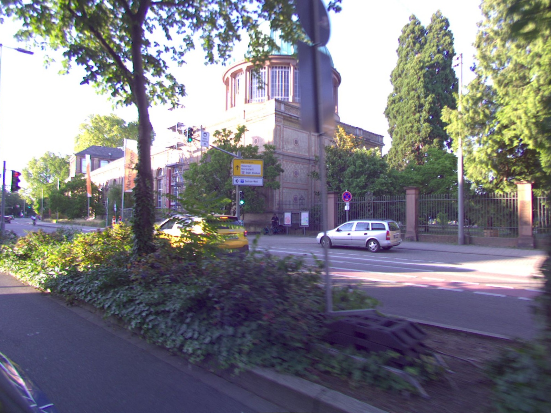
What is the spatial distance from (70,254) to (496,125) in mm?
17654

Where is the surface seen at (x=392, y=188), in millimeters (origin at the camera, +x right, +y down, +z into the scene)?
(7910, -1188, 22775)

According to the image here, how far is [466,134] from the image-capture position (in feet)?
54.2

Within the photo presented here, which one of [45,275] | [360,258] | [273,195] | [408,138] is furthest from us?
[408,138]

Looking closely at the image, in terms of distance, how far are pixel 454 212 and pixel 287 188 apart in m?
34.9

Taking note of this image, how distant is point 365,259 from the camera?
13349mm

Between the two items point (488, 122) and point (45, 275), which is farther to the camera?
point (488, 122)

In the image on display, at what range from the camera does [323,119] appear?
3.47 m

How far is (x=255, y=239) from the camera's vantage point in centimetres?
432

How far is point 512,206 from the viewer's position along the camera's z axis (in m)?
17.2

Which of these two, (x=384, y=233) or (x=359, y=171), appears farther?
(x=359, y=171)

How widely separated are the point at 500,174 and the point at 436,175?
51.4ft

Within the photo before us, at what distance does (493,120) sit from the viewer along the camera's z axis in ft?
52.0

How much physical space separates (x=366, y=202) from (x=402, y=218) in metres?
3.26

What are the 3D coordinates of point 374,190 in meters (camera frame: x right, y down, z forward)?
(6.60, -1.02, 22.65)

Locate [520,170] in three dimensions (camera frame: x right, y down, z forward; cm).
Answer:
(1209, -171, 1638)

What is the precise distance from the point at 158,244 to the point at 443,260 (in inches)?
460

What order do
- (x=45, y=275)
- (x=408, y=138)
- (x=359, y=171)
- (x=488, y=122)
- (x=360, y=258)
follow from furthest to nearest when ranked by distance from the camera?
1. (x=408, y=138)
2. (x=359, y=171)
3. (x=488, y=122)
4. (x=360, y=258)
5. (x=45, y=275)

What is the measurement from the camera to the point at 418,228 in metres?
20.0

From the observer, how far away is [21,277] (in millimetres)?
7863

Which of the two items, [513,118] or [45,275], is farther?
[513,118]

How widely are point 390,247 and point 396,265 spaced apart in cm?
428

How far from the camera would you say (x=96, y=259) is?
7.36m
